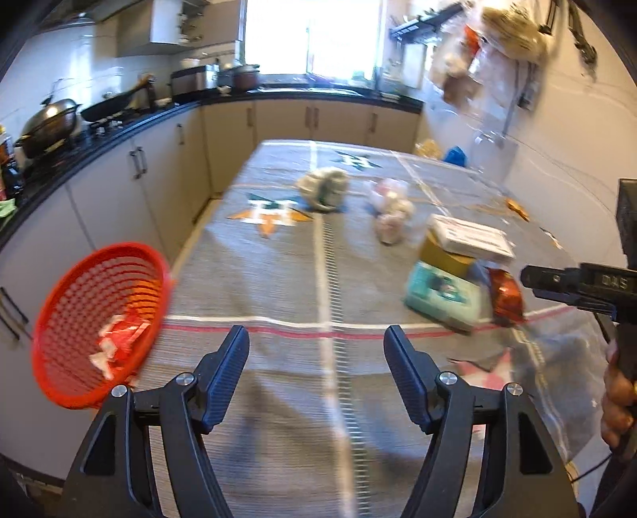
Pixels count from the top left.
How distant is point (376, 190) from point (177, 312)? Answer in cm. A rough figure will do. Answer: 27 cm
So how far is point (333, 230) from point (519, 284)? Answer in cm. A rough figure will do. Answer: 27 cm
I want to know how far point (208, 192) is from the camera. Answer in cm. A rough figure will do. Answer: 159 cm
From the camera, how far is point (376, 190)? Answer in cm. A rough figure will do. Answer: 30 cm
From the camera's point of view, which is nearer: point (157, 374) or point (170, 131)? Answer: point (157, 374)
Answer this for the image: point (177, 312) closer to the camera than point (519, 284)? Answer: yes
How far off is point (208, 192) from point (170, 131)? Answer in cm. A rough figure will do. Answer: 67 cm
